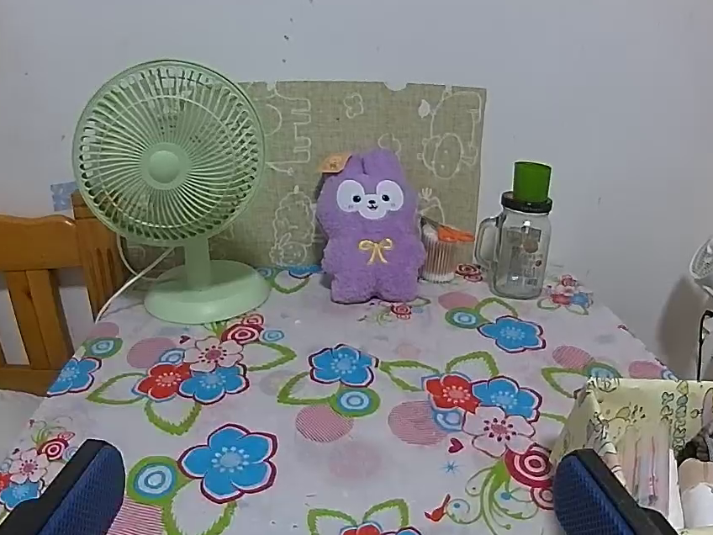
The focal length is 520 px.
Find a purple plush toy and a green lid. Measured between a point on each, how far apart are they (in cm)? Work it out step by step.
Purple plush toy: at (369, 233), depth: about 68.1 cm
Green lid: at (532, 182), depth: about 65.0 cm
Difference across the image: about 23.1 cm
Depth difference = 68.1 - 65.0 = 3.1 cm
Straight-line distance = sqrt(difference across the image^2 + depth difference^2) = sqrt(23.1^2 + 3.1^2) = 23.3 cm
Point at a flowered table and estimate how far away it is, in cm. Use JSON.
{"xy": [298, 517], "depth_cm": 36.5}
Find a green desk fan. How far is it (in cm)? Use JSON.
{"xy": [173, 193], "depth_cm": 53.5}
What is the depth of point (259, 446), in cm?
43.9
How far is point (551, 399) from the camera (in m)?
0.493
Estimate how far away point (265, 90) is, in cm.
71.1
